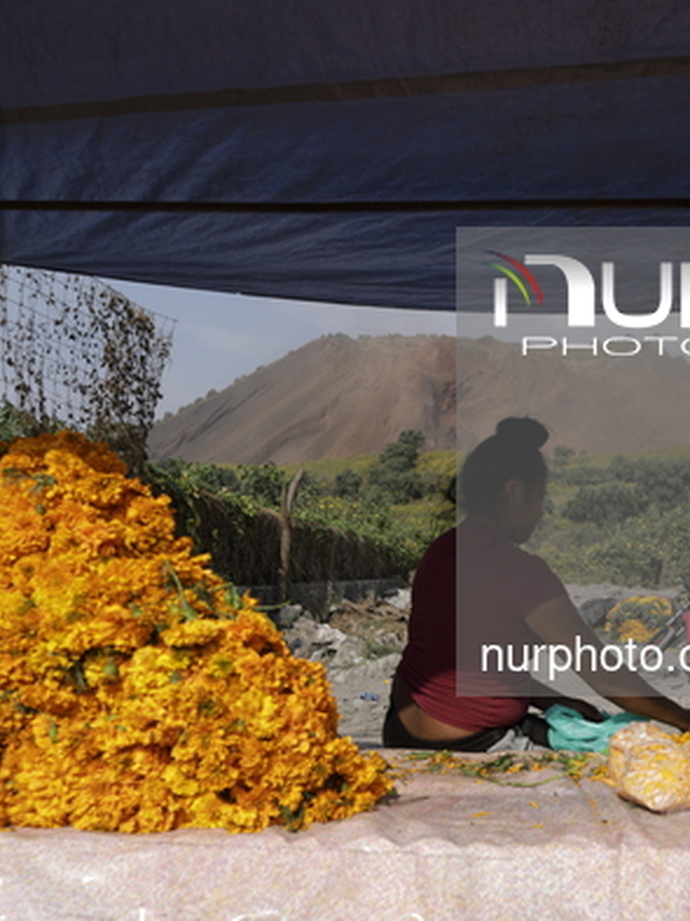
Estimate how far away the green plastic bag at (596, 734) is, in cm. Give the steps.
Edges: (545, 711), (640, 721)
True span ~ 28.0 cm
Span in the image = sqrt((640 - 545)**2 + (721 - 711)**2) = 96 px
Focal length ~ 910 px
Distance from the camera = focal length * true span / span in the image = 910 * 28.0 / 96 = 265.4 cm
